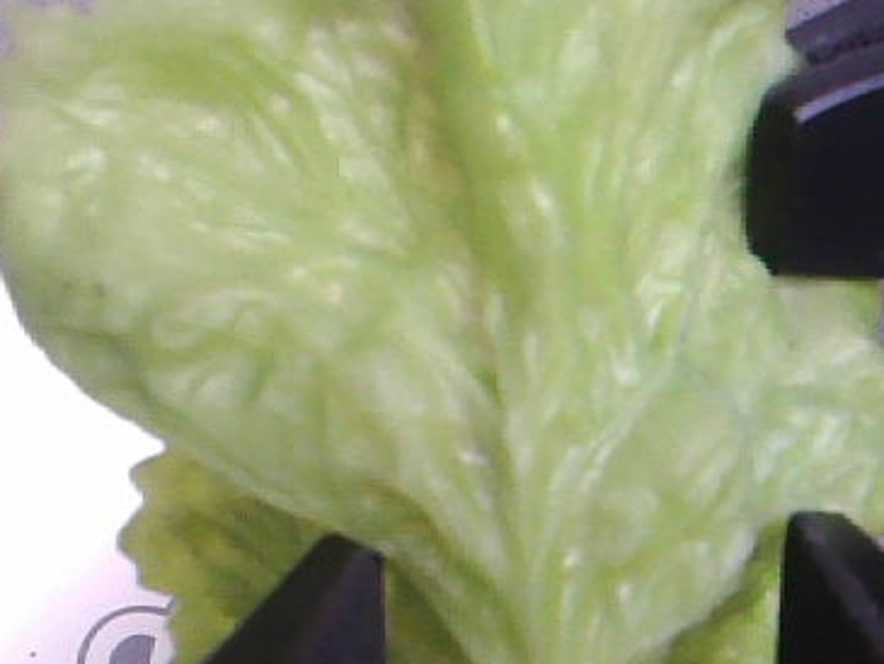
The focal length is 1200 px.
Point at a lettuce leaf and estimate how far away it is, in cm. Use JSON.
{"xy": [364, 199], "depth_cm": 12.3}
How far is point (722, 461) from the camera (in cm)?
12.5
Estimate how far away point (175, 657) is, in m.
0.146
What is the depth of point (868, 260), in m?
0.147
